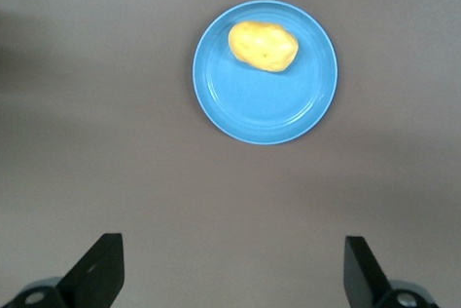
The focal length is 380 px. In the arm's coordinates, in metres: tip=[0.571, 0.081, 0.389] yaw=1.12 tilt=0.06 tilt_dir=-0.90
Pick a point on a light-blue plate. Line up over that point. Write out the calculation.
Light-blue plate: at (263, 107)
Where the gripper would land: (258, 103)
Gap right in the image ≈ 0.006 m
Gap up in the image ≈ -0.006 m
Image right, in the arm's axes = (cos(yaw), sin(yaw)) = (cos(1.12), sin(1.12)) = (0.436, 0.900)
Image up, in the arm's axes = (-sin(yaw), cos(yaw)) = (-0.900, 0.436)
Move = gap right · image right + gap up · image up = 0.006 · (0.436, 0.900) + (-0.006) · (-0.900, 0.436) = (0.008, 0.003) m
Target = tip + move = (0.571, 0.081) + (0.008, 0.003) = (0.579, 0.084) m
Distance to move = √(0.008² + 0.003²) = 0.009 m
Already lined up (within 0.02 m)? 0.009 < 0.02, so yes
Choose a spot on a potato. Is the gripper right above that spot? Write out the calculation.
Potato: at (265, 46)
Where the gripper would land: (258, 103)
Gap right in the image ≈ 0.010 m
Gap up in the image ≈ 0.081 m
Image right, in the arm's axes = (cos(yaw), sin(yaw)) = (cos(1.12), sin(1.12)) = (0.436, 0.900)
Image up, in the arm's axes = (-sin(yaw), cos(yaw)) = (-0.900, 0.436)
Move = gap right · image right + gap up · image up = 0.010 · (0.436, 0.900) + 0.081 · (-0.900, 0.436) = (-0.069, 0.044) m
Target = tip + move = (0.571, 0.081) + (-0.069, 0.044) = (0.502, 0.125) m
Distance to move = √((-0.069)² + 0.044²) = 0.082 m
Lined up (within 0.02 m)? 0.082 ≥ 0.02, so no
